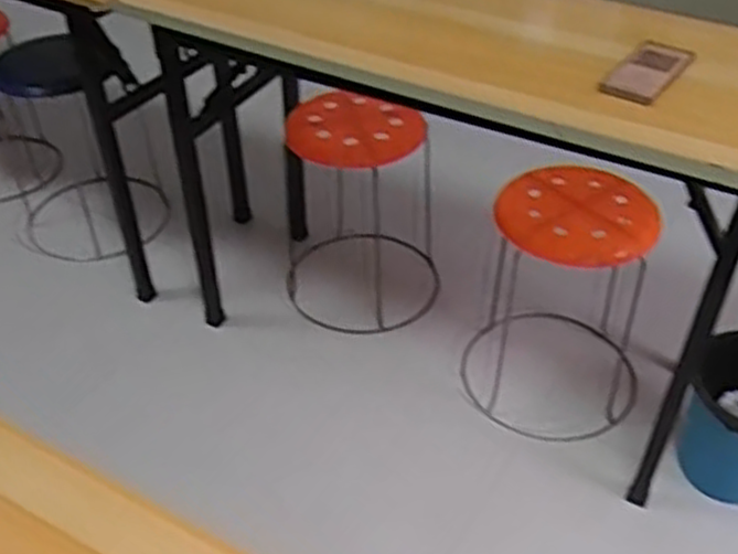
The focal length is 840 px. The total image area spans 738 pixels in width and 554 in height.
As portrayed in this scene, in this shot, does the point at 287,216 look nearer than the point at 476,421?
No

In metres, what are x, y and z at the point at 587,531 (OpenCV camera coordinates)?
(0.430, 0.501, 1.633)

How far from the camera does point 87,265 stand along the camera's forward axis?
2311 mm

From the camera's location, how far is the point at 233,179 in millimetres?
2399

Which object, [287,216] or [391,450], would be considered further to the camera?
[287,216]

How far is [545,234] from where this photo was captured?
148.2cm

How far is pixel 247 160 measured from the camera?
7.734 feet

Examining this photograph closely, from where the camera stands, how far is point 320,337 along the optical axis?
2.03 meters

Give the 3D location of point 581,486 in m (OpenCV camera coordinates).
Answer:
(0.424, 0.416, 1.654)

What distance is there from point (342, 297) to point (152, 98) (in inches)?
25.18

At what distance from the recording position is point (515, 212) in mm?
1511

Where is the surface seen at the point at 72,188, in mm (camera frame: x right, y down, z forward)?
(-876, -262, 2490)

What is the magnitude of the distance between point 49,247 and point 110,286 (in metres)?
0.29

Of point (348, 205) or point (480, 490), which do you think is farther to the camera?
point (348, 205)

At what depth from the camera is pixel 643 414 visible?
1.78m

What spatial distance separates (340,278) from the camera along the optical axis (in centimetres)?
209.0

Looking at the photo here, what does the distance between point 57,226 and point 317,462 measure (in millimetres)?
1055

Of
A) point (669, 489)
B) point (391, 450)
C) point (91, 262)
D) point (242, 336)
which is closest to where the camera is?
point (669, 489)

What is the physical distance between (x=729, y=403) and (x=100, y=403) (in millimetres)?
1484

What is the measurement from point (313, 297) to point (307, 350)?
0.485 feet

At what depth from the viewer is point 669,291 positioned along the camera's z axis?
1.74 m

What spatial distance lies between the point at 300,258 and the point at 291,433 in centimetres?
45.7

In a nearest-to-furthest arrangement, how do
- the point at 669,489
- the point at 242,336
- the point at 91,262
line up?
1. the point at 669,489
2. the point at 242,336
3. the point at 91,262
